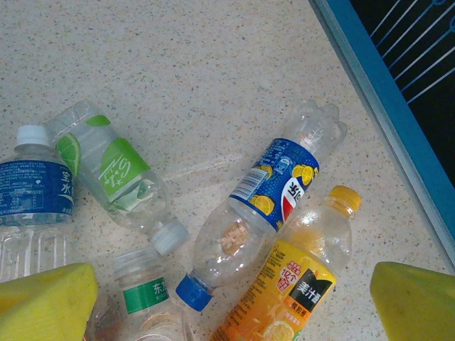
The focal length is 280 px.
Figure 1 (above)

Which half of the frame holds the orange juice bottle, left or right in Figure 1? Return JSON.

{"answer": "right"}

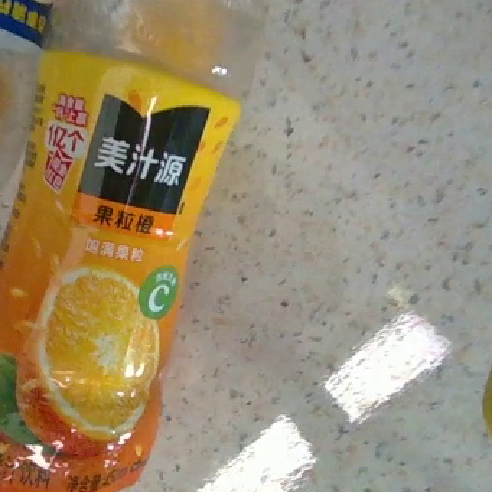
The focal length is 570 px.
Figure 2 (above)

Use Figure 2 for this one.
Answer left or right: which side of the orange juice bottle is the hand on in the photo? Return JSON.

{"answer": "right"}

